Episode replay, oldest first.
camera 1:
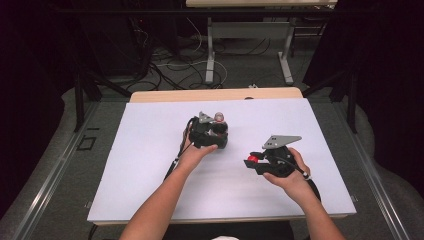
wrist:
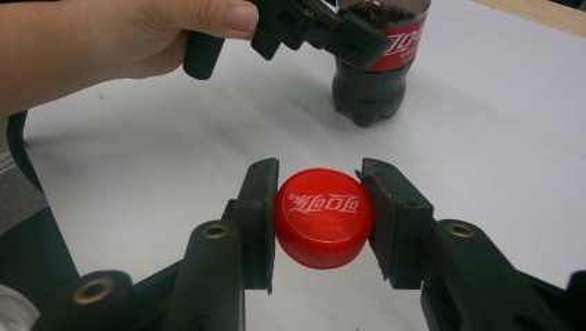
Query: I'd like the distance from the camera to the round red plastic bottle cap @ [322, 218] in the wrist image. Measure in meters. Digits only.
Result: 0.083
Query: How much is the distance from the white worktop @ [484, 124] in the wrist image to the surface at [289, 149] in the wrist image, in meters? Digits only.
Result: 0.170
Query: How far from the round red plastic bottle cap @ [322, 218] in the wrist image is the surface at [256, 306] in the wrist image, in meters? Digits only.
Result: 0.137
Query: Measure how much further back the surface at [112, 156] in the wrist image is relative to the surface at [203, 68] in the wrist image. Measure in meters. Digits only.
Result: 0.051
